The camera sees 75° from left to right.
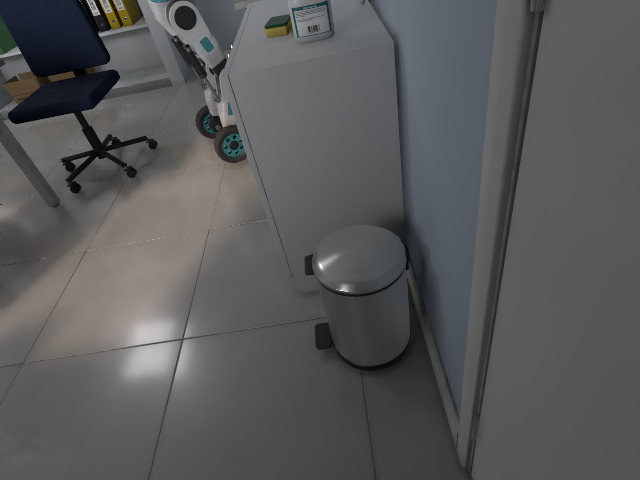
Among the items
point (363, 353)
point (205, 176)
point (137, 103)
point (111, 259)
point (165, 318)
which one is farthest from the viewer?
point (137, 103)

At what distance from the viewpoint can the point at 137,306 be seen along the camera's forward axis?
1.62 m

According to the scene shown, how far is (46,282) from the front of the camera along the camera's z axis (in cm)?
183.8

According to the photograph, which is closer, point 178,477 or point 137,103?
point 178,477

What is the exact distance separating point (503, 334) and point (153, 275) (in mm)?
1506

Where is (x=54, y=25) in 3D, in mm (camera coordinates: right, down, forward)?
(-1424, -1150, 2236)

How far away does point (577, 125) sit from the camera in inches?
12.50

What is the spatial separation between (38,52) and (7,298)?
141.2 centimetres

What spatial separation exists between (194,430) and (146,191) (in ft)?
4.87

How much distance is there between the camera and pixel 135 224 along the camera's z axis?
206.0 centimetres

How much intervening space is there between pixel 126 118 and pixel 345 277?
112.17 inches

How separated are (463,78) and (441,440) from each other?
88.9 centimetres

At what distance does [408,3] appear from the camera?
2.659ft

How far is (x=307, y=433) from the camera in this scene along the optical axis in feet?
3.72

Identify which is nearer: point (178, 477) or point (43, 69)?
point (178, 477)

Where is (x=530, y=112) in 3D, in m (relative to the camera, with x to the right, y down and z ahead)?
(0.197, -0.119, 0.389)

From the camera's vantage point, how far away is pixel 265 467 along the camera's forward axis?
1.09m

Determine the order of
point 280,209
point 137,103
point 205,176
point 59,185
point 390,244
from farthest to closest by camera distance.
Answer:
point 137,103, point 59,185, point 205,176, point 280,209, point 390,244

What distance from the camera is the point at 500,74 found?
1.324 feet

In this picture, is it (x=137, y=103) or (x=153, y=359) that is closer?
(x=153, y=359)

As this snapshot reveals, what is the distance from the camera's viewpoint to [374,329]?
110.8 centimetres

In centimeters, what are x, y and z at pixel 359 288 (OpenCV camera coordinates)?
(9.5, 11.7, 100.5)

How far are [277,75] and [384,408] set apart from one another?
0.92m
